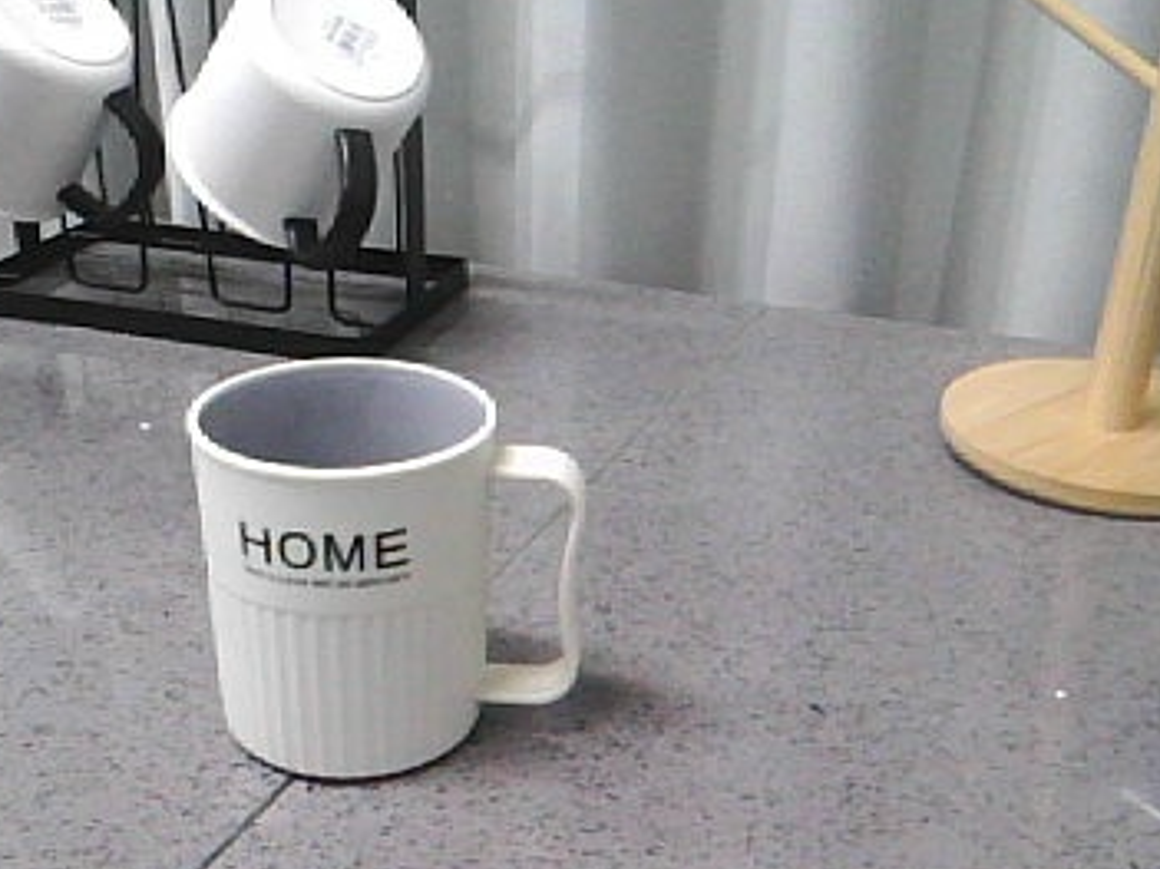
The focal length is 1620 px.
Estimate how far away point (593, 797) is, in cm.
44.7
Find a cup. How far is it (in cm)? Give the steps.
Location: (342, 669)
Endpoints: (373, 362), (424, 762)
Size in pixels = √((424 - 373)² + (762 - 362)²) = 403 px
Physical size ≈ 11.4 cm
Distance from the camera = focal length × physical size / size in pixels = 1620 × 11.4 / 403 = 45.8 cm
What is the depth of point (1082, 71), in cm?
72.9
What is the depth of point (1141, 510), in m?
0.596
